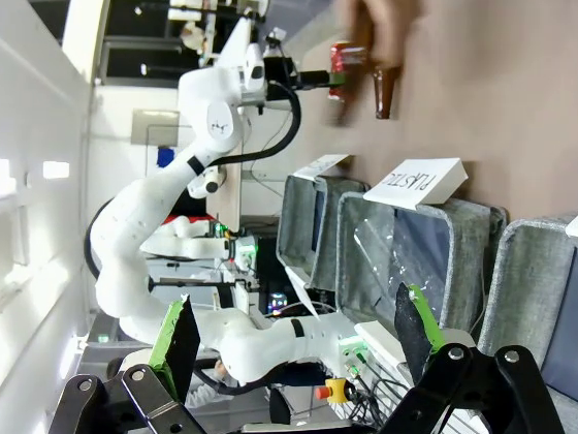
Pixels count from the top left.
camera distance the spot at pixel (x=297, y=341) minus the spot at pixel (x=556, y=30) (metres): 0.48
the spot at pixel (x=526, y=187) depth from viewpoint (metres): 0.35
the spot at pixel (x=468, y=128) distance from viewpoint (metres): 0.46
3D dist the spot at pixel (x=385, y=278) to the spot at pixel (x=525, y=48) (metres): 0.41
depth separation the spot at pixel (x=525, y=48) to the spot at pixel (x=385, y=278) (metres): 0.27
